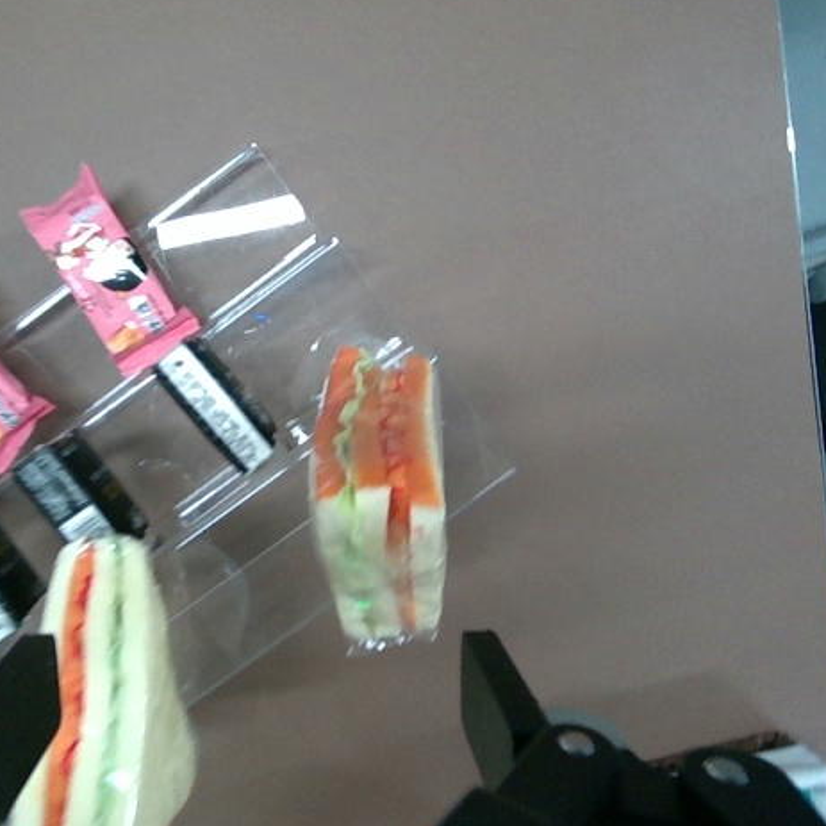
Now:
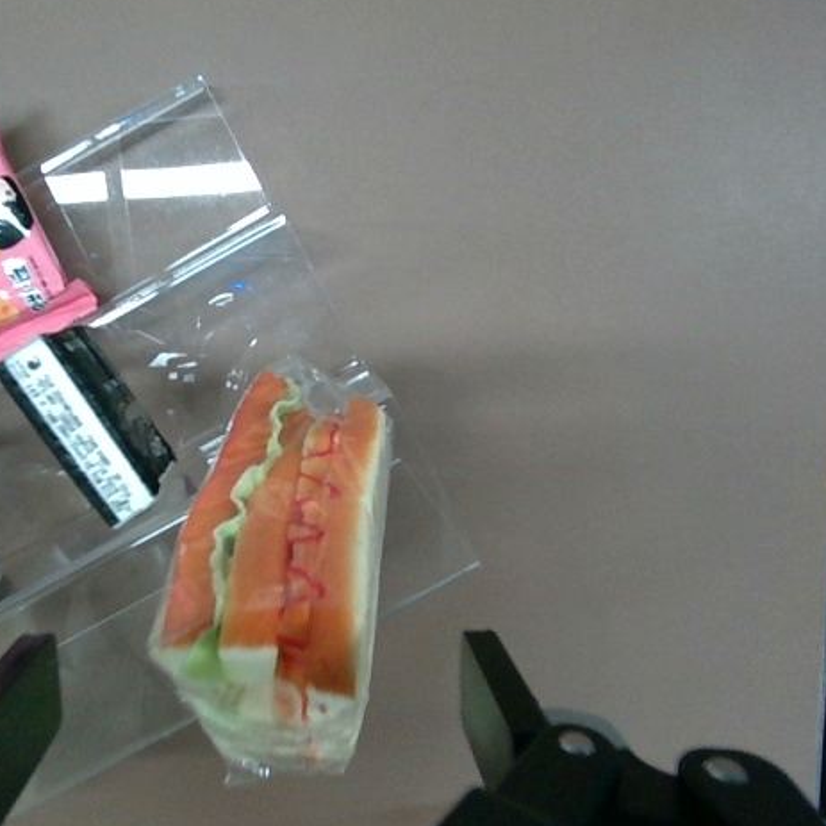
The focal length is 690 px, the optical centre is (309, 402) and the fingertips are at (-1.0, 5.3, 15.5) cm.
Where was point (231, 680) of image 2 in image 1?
[362, 512]
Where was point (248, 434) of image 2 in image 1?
[341, 386]
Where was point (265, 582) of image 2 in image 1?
[373, 459]
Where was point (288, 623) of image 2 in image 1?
[393, 478]
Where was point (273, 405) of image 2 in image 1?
[354, 366]
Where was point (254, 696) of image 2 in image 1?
[375, 530]
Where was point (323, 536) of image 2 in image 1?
[404, 433]
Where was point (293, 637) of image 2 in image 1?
[397, 486]
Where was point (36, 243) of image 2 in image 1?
[152, 283]
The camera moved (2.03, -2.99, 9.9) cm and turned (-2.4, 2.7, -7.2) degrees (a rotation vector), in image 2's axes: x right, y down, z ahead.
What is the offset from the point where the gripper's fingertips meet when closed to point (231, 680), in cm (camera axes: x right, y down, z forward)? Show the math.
Same point in image 1: (362, 512)
Lens distortion: small
Corrected for the turn = (362, 512) rotated by (2.4, -2.7, 7.2) degrees = (317, 486)
Shift in y = 486 - 680 = -194 px
Pixels from centre = 486 - 402 = 84 px
Depth = (focal length * move down - pixels from centre * move ahead) / shift = (690 * (-2.99) - 84 * 9.9) / (-194) = (-2063.1 - 831.6) / (-194) = -2894.7 / (-194) = 14.9 cm
Right of the camera = (x - centre x) * depth / focal length = (231 - 309) * 14.9 / 690 = -1.7 cm
Down from the camera = (y - centre y) * depth / focal length = (680 - 402) * 14.9 / 690 = 6.0 cm
Offset = (right, down, depth) - fingertips = (-1.7, 6.0, 14.9) - (-1.0, 5.3, 15.5) = (-0.7, 0.7, -0.6) cm
Between the fingers? yes
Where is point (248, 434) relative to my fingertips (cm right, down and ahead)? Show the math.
Same point in image 1: (341, 386)
Lens distortion: small
Corrected for the turn = (341, 386) rotated by (2.4, -2.7, 7.2) degrees = (312, 359)
Shift in y = 359 - 434 = -75 px
Pixels from centre = 359 - 402 = -43 px
Depth = (focal length * move down - pixels from centre * move ahead) / shift = (690 * (-2.99) - (-43) * 9.9) / (-75) = (-2063.1 - (-425.7)) / (-75) = -1637.4 / (-75) = 21.8 cm
Right of the camera = (x - centre x) * depth / focal length = (248 - 309) * 21.8 / 690 = -1.9 cm
Down from the camera = (y - centre y) * depth / focal length = (434 - 402) * 21.8 / 690 = 1.0 cm
Offset = (right, down, depth) - fingertips = (-1.9, 1.0, 21.8) - (-1.0, 5.3, 15.5) = (-0.9, -4.3, 6.3) cm
Between the fingers? no
